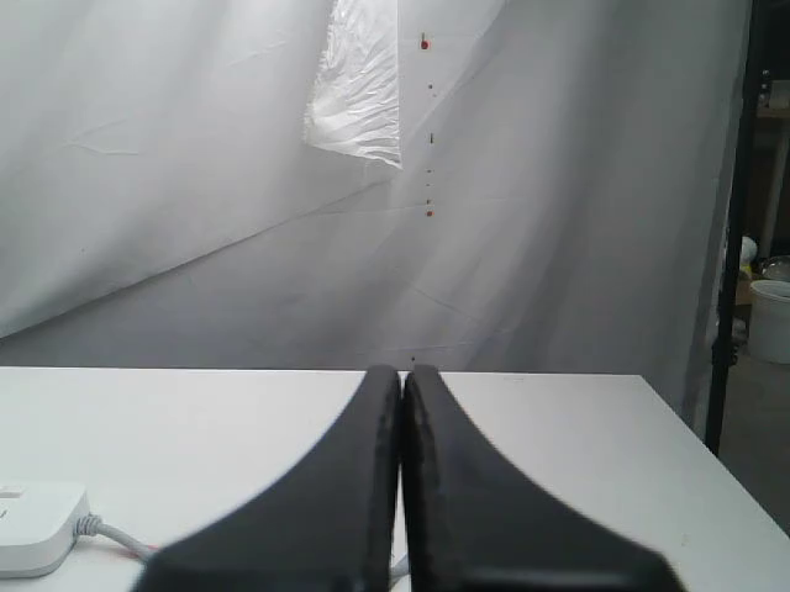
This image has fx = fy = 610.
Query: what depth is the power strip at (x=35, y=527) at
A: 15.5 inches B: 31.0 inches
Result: A
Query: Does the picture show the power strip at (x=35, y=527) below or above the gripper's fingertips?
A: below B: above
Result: A
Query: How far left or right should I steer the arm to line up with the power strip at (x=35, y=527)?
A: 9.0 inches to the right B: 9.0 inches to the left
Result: B
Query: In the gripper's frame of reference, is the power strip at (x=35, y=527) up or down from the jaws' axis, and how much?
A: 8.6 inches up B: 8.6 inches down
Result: B
